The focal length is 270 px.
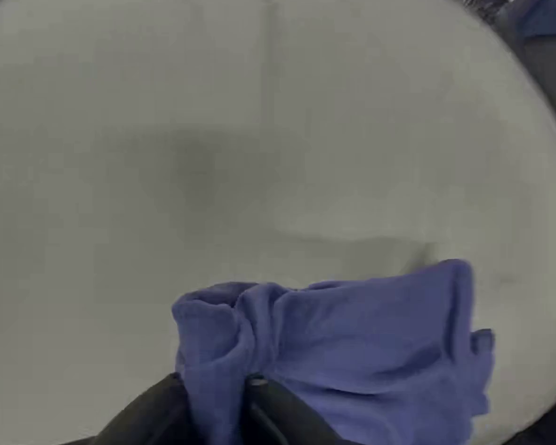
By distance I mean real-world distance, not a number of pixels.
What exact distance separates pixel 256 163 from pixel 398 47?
356 millimetres

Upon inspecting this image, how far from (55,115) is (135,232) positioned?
6.90 inches

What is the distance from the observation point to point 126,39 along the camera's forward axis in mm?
260

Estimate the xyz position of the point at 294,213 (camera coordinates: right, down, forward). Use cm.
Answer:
(1.9, -1.0, 31.4)

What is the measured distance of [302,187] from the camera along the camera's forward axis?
0.31 meters

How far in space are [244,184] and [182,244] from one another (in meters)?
0.10

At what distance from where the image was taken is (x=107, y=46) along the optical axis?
0.823 ft

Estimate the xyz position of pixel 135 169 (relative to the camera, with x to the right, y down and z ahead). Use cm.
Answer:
(-14.9, -6.0, 25.5)

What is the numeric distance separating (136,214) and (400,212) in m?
0.34

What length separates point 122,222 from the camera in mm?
251

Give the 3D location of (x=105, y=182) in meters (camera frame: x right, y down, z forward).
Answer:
(-0.182, -0.047, 0.244)

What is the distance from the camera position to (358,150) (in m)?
0.33

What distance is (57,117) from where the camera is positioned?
21.9 cm

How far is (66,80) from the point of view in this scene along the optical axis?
0.738 feet

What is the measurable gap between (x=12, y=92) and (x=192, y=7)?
283 millimetres

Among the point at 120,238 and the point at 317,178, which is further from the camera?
the point at 317,178

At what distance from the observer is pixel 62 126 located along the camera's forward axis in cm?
22.2

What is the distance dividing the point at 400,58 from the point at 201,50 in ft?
1.04

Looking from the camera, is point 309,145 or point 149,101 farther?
point 309,145

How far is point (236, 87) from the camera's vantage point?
28.0 cm
